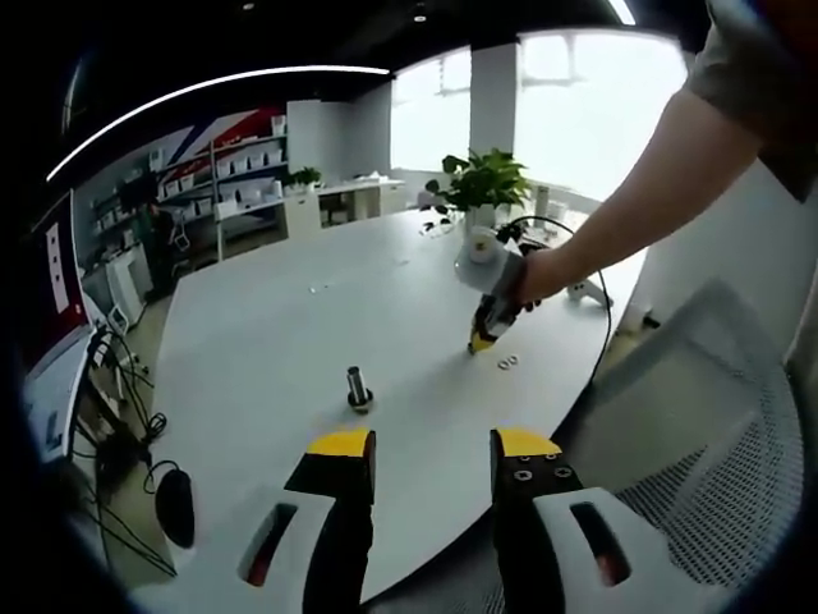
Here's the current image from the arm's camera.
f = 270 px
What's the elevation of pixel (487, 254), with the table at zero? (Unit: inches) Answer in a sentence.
Its height is 7.6 inches.

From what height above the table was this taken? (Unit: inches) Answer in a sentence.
It's 11.6 inches up.

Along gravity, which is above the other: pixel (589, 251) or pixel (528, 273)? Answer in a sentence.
Pixel (589, 251) is higher.

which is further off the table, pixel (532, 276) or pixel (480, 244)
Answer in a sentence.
Pixel (480, 244) is higher.

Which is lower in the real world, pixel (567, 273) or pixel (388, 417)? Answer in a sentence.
Pixel (388, 417) is lower.

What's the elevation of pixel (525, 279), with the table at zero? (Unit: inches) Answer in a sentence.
It's 6.2 inches up.

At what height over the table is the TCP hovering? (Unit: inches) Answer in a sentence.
I'd estimate 7.3 inches.

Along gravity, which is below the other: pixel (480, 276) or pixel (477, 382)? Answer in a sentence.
Pixel (477, 382) is lower.

